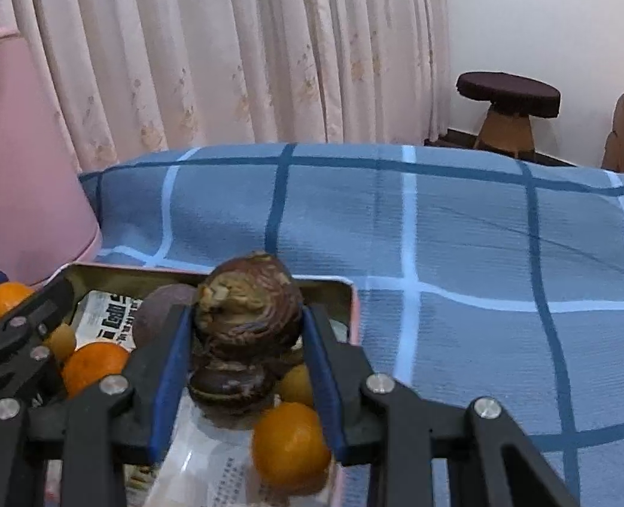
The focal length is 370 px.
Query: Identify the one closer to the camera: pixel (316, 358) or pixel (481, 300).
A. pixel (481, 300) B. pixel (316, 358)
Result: B. pixel (316, 358)
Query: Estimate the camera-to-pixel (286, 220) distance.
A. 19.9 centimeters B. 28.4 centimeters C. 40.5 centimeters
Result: B. 28.4 centimeters
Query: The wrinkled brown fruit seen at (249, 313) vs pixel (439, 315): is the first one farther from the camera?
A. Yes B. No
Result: B. No
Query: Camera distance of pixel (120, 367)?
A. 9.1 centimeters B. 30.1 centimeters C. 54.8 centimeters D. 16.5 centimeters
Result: D. 16.5 centimeters
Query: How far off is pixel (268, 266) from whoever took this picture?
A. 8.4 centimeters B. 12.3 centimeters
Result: B. 12.3 centimeters
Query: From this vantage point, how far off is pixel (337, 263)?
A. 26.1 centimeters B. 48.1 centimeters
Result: A. 26.1 centimeters
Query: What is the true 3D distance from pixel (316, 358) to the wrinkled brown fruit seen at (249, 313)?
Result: 2.7 centimeters
